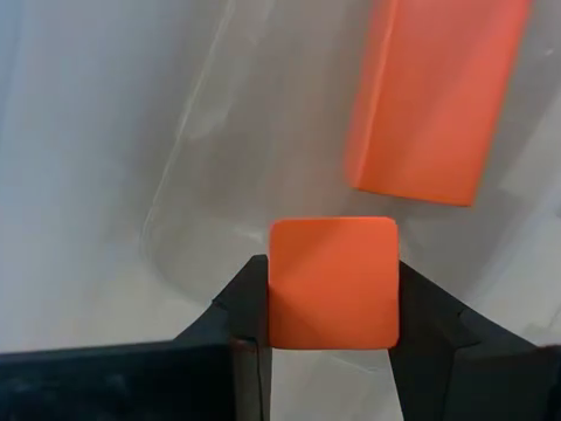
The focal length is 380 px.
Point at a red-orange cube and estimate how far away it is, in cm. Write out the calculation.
Pixel: (333, 284)
Endpoints: (268, 283), (399, 283)
Size in pixels = 399 − 268 = 131 px
Actual size ≈ 3.0 cm
Depth = focal length × actual size ÷ size in pixels = 380 × 3.0 ÷ 131 = 8.7 cm
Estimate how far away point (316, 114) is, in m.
0.12
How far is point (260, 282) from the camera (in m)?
0.09
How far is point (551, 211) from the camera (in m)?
0.13
